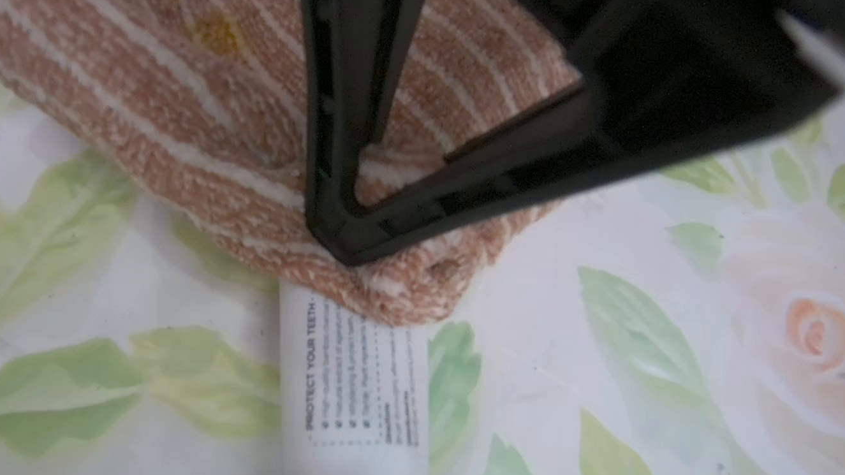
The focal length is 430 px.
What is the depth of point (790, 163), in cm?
17.7
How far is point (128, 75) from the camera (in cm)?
9.3
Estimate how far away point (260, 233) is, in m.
0.100
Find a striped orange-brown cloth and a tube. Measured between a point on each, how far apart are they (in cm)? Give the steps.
Striped orange-brown cloth: at (146, 39), depth ~ 9.5 cm
Tube: at (354, 366), depth ~ 9.7 cm
Offset across the image ~ 8.2 cm
Depth offset = 9.7 - 9.5 = 0.2 cm
Straight-line distance = sqrt(offset across the image**2 + depth offset**2) = sqrt(8.2**2 + 0.2**2) = 8.2 cm
